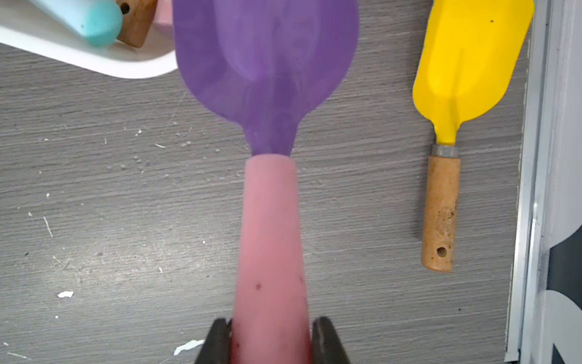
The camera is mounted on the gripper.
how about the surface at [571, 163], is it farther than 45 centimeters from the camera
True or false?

false

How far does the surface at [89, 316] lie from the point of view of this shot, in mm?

About 286 millimeters from the camera.

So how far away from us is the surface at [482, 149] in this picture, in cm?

Roughly 26.5 centimeters from the viewpoint.

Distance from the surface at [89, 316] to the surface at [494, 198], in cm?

About 34.2 centimeters.

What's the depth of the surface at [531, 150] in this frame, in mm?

293 millimeters, roughly.

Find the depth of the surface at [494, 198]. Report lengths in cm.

About 27.9 centimeters.

